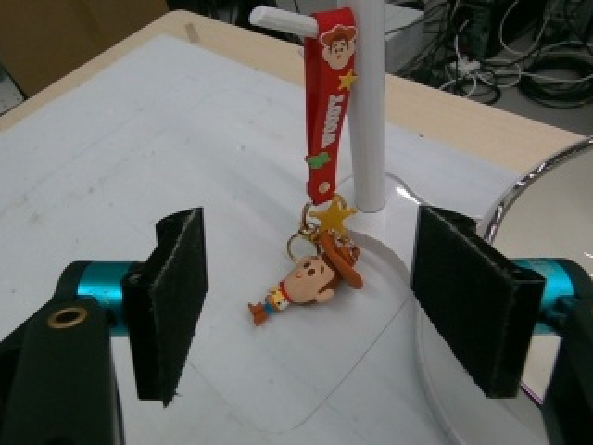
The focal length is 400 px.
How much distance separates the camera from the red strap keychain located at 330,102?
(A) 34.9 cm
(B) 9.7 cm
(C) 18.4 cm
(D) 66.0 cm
C
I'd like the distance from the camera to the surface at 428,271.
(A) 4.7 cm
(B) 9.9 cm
B
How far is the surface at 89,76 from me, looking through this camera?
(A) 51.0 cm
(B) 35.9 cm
A
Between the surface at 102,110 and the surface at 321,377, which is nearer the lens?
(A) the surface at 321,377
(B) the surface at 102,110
A
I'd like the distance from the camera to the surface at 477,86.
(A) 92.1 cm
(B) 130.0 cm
B
